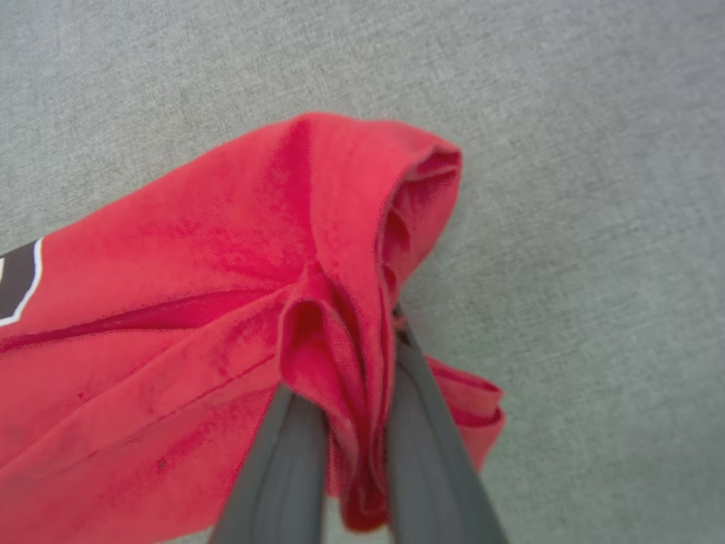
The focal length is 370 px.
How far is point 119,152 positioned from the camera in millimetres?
138

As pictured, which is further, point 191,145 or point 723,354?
point 191,145

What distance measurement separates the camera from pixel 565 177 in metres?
0.117

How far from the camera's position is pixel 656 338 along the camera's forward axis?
11.1 centimetres

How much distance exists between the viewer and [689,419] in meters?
0.109

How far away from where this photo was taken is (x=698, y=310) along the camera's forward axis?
0.110 metres

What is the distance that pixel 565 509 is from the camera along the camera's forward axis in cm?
11.2

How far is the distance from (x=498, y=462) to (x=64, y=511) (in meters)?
0.159

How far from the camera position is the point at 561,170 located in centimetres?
11.8

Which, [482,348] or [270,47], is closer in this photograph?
[482,348]

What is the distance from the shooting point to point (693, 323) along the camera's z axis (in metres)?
0.110

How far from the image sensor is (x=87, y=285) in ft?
0.407

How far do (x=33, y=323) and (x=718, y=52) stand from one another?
251 millimetres

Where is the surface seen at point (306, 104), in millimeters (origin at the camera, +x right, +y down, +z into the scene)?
(-20, -60, 130)

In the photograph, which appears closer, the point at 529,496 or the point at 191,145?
the point at 529,496

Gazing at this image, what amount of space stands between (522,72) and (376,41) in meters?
0.052

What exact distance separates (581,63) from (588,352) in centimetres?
9.3

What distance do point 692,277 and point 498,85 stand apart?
0.084m

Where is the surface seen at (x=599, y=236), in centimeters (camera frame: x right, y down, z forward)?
(7.3, -1.1, 11.5)

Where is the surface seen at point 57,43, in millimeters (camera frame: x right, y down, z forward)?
(-136, -102, 154)

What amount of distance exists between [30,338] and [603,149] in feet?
0.680
